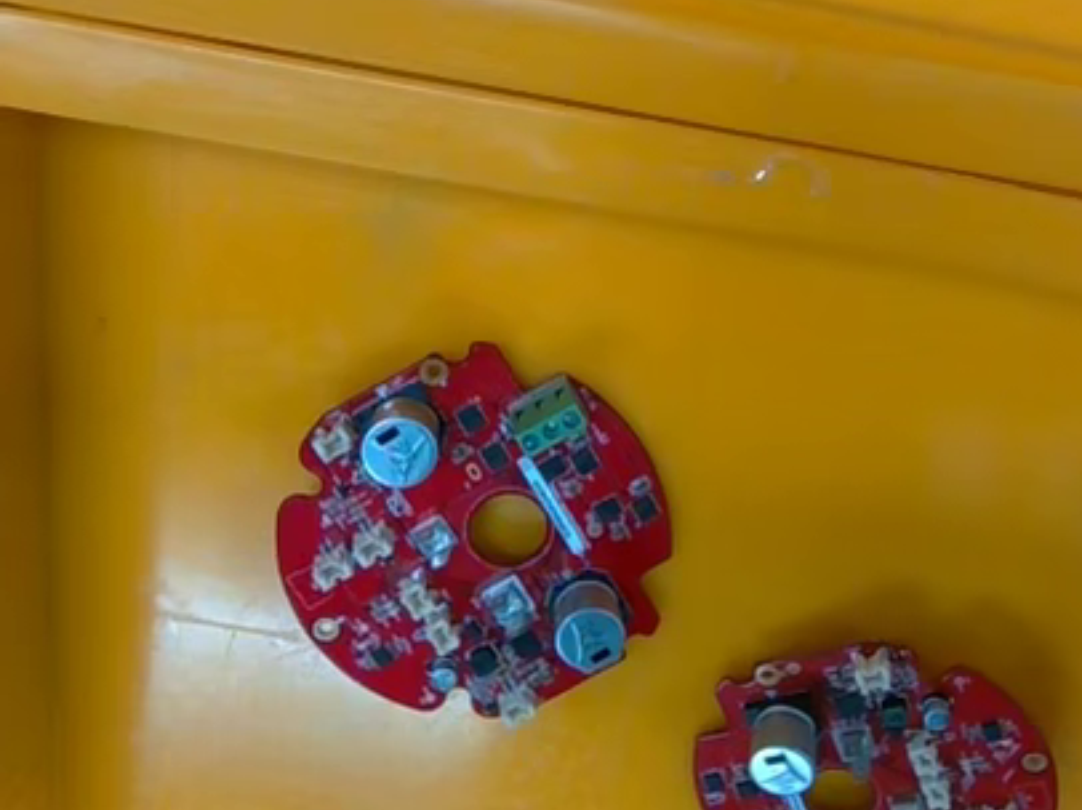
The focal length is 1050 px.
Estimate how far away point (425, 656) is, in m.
0.254
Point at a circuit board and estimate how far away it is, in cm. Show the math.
Position in the image: (387, 571)
Edge pixels: (312, 636), (636, 435)
Size in pixels = sqrt((636 - 312)^2 + (636 - 435)^2) = 381 px
True size ≈ 9.2 cm
Distance from the camera = focal length * true size / size in pixels = 1050 * 9.2 / 381 = 25.4 cm
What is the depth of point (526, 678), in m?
0.258
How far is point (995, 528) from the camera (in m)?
0.253
